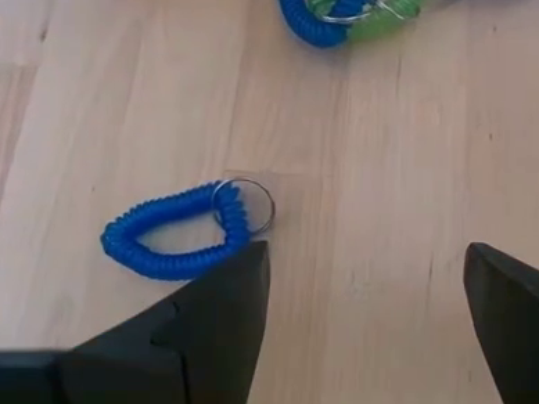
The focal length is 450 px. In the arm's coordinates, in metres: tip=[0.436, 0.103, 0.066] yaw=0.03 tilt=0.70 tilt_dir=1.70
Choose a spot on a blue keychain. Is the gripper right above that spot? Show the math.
Blue keychain: at (178, 230)
Going straight down, the gripper lands at: (368, 300)
Error right in the image ≈ -0.073 m
Error up in the image ≈ 0.026 m
Image right, in the arm's axes = (cos(yaw), sin(yaw)) = (cos(0.03), sin(0.03)) = (1.000, 0.030)
Image up, in the arm's axes = (-sin(yaw), cos(yaw)) = (-0.030, 1.000)
Move = error right × image right + error up × image up = -0.073 × (1.000, 0.030) + 0.026 × (-0.030, 1.000) = (-0.074, 0.024) m
Goal = tip + move = (0.436, 0.103) + (-0.074, 0.024) = (0.362, 0.127) m
Length of the move = √((-0.074)² + 0.024²) = 0.078 m
Lined up (within 0.02 m)? 0.078 ≥ 0.02, so no
